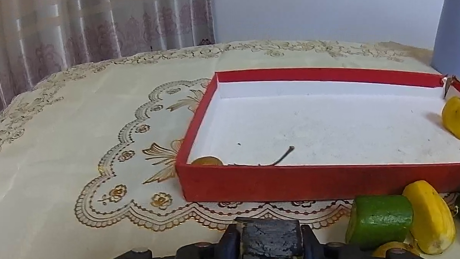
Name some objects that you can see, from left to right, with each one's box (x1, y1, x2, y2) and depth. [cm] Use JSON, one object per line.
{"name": "yellow fruit", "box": [191, 156, 223, 166], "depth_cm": 20.4}
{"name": "green cucumber piece", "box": [345, 195, 413, 250], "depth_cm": 15.0}
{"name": "yellow fruit", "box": [371, 241, 419, 258], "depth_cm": 14.0}
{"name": "yellow fruit", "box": [403, 180, 456, 255], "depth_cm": 15.3}

